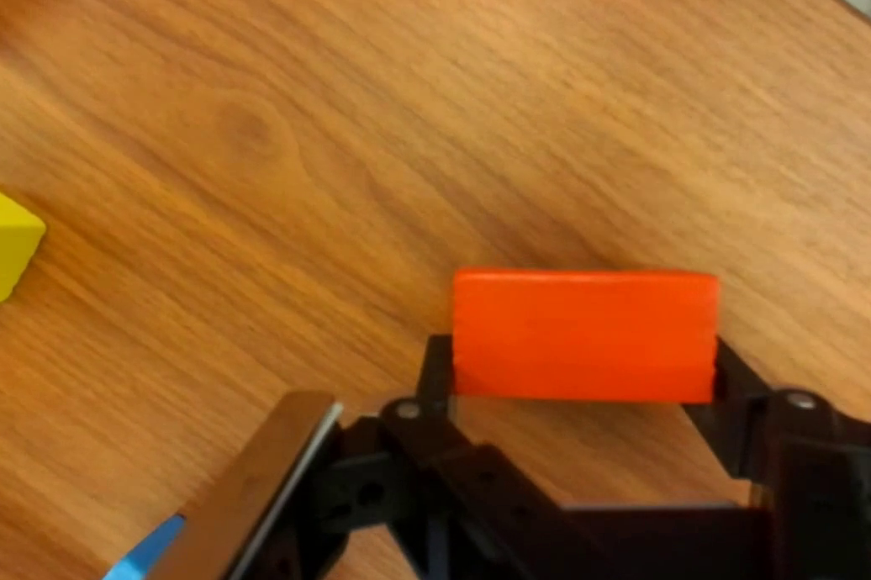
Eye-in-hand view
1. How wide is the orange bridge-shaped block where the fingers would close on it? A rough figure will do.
Around 3 cm
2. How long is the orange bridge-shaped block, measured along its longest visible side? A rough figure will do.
Around 6 cm
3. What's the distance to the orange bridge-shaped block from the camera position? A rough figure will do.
Around 15 cm
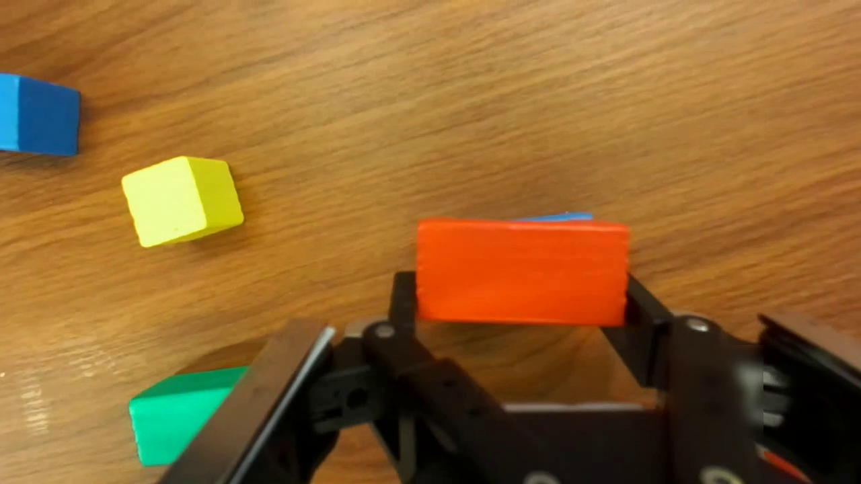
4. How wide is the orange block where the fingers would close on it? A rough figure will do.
Around 3 cm
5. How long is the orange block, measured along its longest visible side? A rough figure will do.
Around 6 cm
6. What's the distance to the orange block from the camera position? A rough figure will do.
Around 15 cm
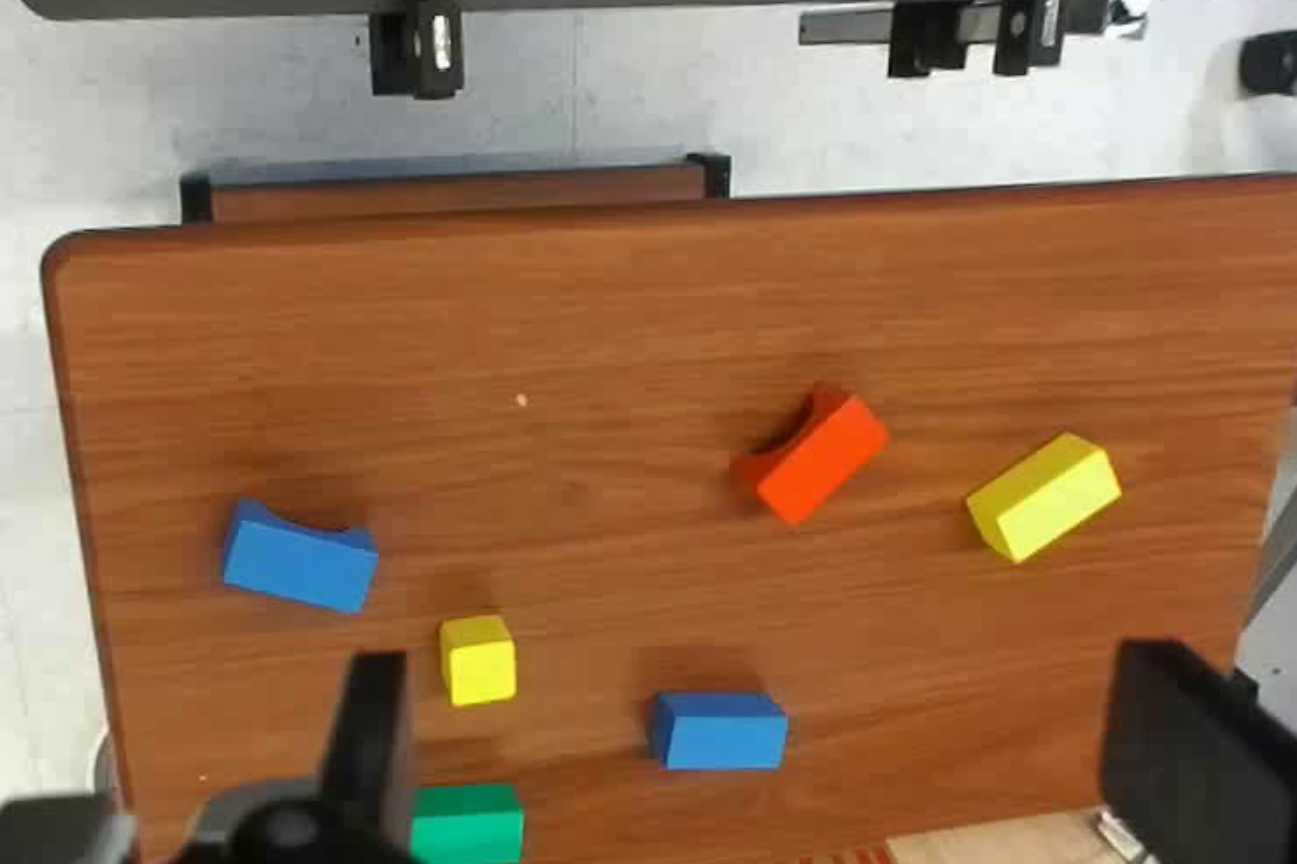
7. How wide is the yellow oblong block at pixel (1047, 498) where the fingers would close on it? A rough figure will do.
Around 4 cm
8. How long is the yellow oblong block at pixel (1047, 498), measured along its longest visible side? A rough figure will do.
Around 7 cm
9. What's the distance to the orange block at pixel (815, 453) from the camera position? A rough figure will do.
Around 60 cm
